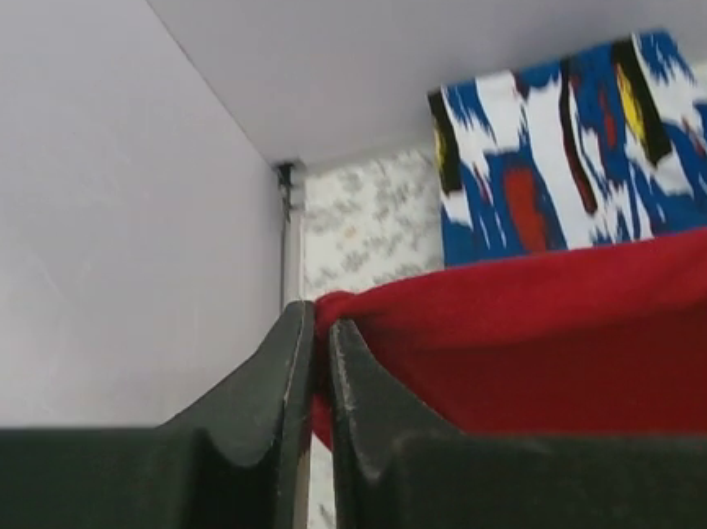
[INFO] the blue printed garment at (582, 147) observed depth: 21 in
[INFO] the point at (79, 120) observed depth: 16 in
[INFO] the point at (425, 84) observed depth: 25 in
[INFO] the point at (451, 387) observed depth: 8 in
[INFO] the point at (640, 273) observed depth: 8 in
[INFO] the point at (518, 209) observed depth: 21 in
